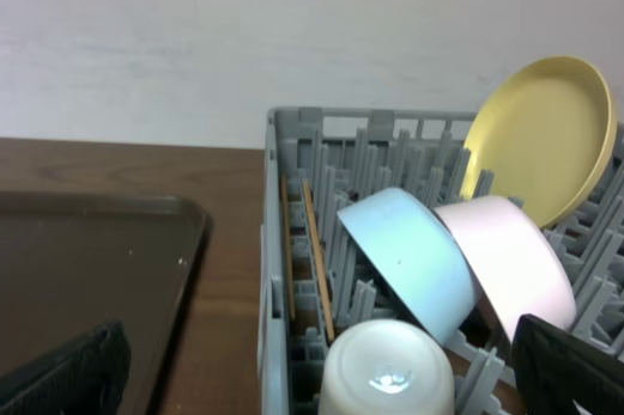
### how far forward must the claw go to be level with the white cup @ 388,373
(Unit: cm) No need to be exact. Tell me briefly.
I'd say 5cm.

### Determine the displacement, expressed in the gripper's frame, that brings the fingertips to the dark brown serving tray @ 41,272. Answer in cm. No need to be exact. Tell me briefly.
Go 24cm left, 12cm down and 22cm forward.

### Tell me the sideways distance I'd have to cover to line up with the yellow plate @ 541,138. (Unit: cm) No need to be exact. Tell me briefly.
Just about 22cm right.

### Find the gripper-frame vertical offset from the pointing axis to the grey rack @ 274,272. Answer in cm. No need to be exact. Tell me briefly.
Shift 5cm down.

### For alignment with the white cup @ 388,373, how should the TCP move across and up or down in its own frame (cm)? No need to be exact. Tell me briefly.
You'd move 3cm right and 6cm down.

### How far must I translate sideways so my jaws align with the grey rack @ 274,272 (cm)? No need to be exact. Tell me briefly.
My estimate is 2cm left.

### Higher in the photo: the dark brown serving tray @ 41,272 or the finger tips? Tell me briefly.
The dark brown serving tray @ 41,272 is higher in the photo.

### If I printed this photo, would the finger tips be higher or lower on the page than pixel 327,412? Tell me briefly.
In the photo, the finger tips appear higher than pixel 327,412.

